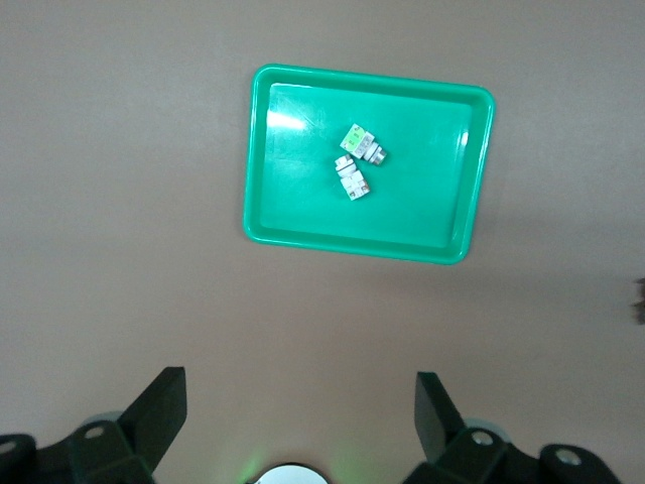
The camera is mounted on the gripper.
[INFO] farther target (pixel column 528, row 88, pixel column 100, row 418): pixel column 100, row 418
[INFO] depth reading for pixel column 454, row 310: 62 cm
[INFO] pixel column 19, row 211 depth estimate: 61 cm
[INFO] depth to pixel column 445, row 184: 58 cm
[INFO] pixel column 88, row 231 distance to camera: 61 cm
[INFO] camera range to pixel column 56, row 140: 58 cm
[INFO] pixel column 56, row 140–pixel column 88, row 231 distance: 14 cm
